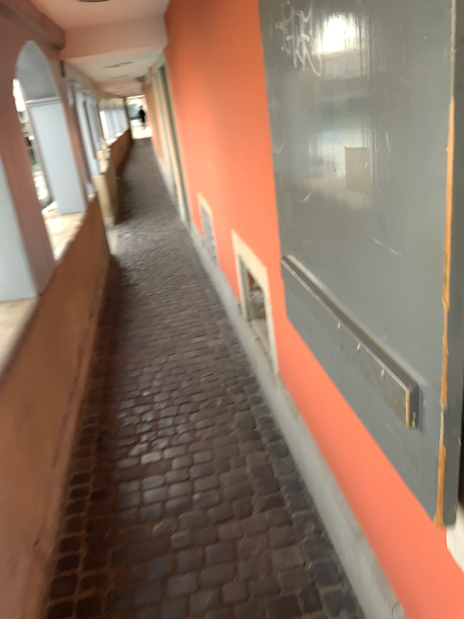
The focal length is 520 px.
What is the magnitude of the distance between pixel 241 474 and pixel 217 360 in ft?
3.51

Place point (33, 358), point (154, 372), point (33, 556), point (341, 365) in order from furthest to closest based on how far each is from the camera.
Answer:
1. point (154, 372)
2. point (33, 358)
3. point (33, 556)
4. point (341, 365)

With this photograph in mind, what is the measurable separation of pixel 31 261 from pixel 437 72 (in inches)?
92.6

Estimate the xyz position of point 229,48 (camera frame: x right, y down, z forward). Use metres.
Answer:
(-0.01, -1.06, 2.17)

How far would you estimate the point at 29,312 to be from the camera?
231cm

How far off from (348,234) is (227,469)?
1552mm

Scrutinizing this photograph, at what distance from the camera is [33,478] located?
1826 mm

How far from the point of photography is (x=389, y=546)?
125 centimetres

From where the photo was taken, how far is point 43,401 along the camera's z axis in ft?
6.91

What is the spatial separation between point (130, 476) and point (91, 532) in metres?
0.31

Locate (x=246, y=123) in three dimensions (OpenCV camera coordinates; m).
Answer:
(0.06, -0.71, 2.06)

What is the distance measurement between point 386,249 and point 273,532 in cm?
142

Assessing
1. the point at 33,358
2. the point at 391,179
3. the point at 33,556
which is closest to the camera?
the point at 391,179

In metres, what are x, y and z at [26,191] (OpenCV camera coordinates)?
(-0.99, -0.54, 2.52)

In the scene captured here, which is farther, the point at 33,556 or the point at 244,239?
the point at 244,239

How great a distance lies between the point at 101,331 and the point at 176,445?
5.29 feet

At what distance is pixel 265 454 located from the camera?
2291mm

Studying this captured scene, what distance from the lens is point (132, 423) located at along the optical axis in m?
2.68

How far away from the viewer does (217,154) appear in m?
3.02

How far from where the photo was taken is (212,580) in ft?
5.65

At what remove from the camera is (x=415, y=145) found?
66 centimetres

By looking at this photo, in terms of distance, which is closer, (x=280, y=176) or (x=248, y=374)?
(x=280, y=176)

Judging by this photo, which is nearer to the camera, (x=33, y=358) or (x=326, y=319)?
(x=326, y=319)
